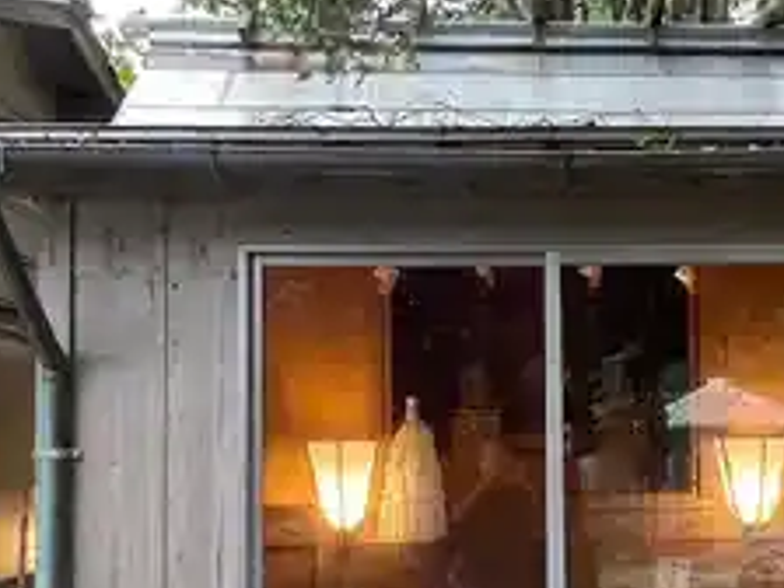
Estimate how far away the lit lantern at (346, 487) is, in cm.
478.1
